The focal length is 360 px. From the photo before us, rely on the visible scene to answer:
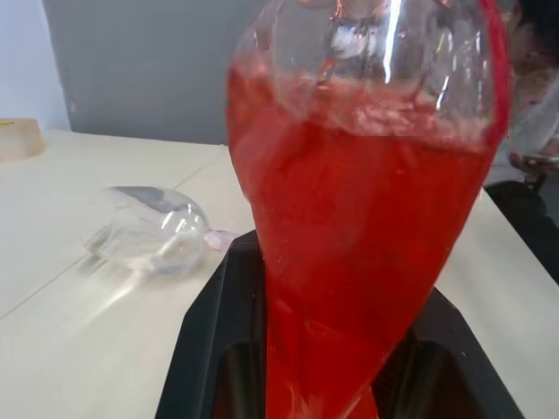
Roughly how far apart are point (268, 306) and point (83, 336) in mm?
212

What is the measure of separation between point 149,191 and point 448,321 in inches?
10.04

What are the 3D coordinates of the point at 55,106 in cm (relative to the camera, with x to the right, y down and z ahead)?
(-48.1, -22.0, 73.5)

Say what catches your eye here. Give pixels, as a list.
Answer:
- red drink (350, 226)

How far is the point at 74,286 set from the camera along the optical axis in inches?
10.48

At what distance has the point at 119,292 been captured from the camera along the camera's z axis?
0.861 feet

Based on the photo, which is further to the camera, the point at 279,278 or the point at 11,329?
the point at 11,329

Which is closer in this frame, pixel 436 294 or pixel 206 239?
pixel 436 294

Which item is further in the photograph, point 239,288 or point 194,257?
point 194,257

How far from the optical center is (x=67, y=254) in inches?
11.92

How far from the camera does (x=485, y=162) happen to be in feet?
0.211

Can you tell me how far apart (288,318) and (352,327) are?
0.012 metres

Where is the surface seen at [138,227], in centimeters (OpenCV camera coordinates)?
(-10.9, 1.4, 26.8)

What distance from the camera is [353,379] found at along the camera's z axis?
0.211 feet

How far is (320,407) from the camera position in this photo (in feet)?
0.224

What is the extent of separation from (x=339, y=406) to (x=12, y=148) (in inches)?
25.11

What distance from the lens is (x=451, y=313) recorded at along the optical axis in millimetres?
66

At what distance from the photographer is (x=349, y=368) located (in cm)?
6.3
